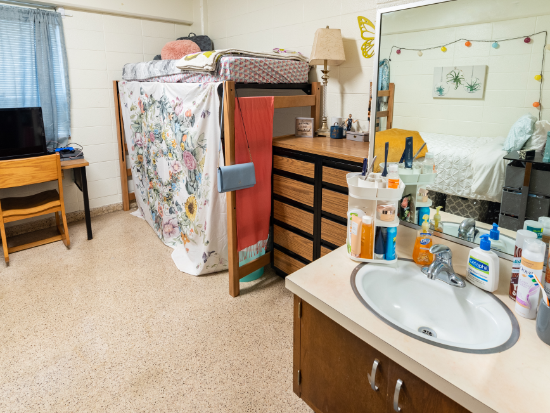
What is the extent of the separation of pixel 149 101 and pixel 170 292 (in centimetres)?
158

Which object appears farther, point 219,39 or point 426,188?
point 219,39

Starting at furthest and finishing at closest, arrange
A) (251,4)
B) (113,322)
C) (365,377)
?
(251,4), (113,322), (365,377)

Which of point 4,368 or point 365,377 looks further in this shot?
point 4,368

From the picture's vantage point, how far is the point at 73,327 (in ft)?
7.28

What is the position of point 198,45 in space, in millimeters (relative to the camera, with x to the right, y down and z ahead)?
(-709, -1487, 3517)

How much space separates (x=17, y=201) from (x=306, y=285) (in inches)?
117

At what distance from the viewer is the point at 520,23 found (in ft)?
3.56

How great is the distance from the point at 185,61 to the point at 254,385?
201 centimetres

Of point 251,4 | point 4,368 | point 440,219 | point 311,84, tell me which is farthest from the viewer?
point 251,4

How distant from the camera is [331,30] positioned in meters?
2.45

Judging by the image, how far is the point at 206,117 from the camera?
2399mm

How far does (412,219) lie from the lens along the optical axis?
148 cm

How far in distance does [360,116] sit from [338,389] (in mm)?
1900

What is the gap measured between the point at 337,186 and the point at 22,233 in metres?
3.13

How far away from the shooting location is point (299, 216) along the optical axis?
7.79 ft

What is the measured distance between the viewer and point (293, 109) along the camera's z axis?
3.00m

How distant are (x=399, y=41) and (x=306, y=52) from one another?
155 cm

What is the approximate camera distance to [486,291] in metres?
1.10

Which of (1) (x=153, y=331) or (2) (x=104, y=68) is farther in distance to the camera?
(2) (x=104, y=68)

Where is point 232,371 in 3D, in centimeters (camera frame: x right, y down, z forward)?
(-20, 80, 185)

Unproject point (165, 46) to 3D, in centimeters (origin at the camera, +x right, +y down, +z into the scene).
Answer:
(-96, -140, 334)

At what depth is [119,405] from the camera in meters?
1.67
